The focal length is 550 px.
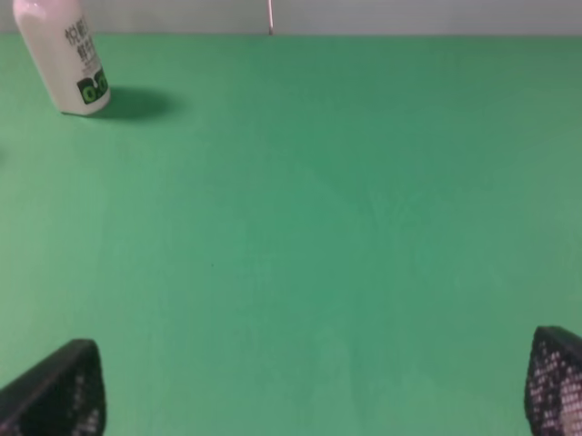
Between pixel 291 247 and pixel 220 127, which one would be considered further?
pixel 220 127

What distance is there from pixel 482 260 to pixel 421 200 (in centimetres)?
7.5

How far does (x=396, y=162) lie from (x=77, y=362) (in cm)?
44.6

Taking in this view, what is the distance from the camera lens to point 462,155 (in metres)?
0.519

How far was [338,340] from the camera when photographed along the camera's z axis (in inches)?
15.51

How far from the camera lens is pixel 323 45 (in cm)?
64.7

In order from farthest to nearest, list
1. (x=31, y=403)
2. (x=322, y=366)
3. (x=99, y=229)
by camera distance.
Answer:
(x=99, y=229)
(x=322, y=366)
(x=31, y=403)

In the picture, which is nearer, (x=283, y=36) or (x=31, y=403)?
(x=31, y=403)

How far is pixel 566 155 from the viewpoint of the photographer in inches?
20.35

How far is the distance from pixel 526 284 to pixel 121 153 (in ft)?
1.222

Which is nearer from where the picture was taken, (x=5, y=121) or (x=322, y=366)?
(x=322, y=366)

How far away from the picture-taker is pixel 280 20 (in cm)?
65.8

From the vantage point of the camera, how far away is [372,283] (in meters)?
0.425

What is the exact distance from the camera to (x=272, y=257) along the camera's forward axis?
1.455ft

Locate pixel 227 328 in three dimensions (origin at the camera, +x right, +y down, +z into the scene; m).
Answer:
(-0.047, 0.080, 0.402)

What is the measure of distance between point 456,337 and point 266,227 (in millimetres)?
172

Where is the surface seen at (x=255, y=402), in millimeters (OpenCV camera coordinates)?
(-24, 121, 365)

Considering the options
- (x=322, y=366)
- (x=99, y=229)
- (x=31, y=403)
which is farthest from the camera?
(x=99, y=229)

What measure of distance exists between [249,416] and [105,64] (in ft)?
1.459

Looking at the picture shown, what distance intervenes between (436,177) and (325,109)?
0.140 meters

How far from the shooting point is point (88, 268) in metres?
0.440

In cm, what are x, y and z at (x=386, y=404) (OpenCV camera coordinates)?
(6.1, 12.1, 36.3)

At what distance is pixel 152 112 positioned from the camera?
57.0 centimetres
